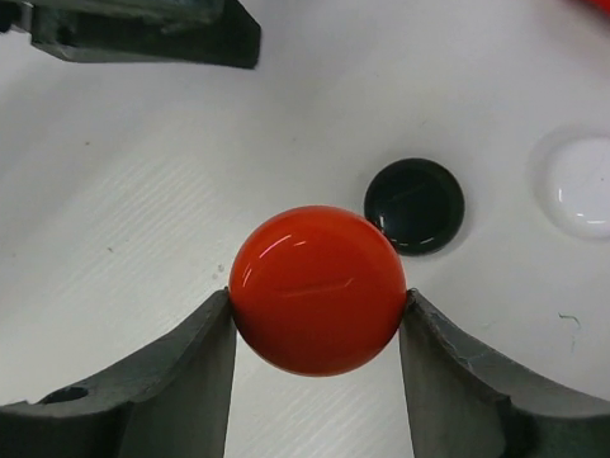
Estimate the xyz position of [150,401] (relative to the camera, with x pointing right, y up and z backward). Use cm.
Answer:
(-2.2, -2.4, -6.9)

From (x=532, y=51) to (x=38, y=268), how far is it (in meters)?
0.301

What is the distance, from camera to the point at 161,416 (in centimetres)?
7.2

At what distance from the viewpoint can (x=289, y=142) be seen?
0.908 ft

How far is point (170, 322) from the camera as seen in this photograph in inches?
10.57

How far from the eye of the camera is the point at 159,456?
0.232ft

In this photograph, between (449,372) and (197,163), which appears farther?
(197,163)

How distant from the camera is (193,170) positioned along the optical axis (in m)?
0.285

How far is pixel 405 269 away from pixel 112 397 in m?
0.194

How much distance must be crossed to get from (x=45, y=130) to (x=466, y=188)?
0.830ft

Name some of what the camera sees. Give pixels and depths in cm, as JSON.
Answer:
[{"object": "red charging case", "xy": [317, 289], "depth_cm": 12.6}]

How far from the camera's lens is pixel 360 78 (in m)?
0.276

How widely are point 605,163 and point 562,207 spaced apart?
0.028m

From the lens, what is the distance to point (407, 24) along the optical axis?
0.277 meters

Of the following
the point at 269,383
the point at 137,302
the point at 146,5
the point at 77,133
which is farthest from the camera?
the point at 77,133

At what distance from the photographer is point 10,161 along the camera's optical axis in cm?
31.1

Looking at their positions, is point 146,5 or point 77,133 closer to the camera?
point 146,5

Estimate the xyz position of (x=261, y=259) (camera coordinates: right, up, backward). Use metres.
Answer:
(-0.011, -0.008, -0.128)
